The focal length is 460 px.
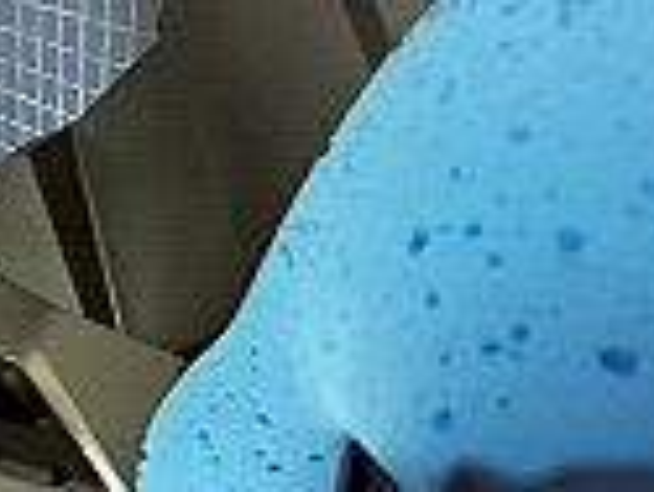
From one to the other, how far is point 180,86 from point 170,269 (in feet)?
0.472

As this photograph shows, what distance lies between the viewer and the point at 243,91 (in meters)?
0.269

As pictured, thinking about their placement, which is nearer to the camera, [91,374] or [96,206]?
[91,374]

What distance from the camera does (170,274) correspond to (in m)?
0.366

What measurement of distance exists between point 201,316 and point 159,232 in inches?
3.00

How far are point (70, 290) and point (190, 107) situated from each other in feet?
0.671

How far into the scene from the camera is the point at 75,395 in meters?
0.204

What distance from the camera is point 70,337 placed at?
21.4cm

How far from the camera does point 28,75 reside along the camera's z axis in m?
0.739

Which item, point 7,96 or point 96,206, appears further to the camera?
point 7,96

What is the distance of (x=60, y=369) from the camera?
8.08 inches

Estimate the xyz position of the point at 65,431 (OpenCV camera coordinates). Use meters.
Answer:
(-0.118, 0.084, 0.203)

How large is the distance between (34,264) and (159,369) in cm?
25.1

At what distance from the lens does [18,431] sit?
193mm

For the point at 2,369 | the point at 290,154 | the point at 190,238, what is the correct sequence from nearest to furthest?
the point at 2,369 → the point at 290,154 → the point at 190,238

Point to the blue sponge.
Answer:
(525, 248)

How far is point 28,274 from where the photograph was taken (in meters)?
0.415

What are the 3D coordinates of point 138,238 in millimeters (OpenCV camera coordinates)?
(-157, -6, 379)
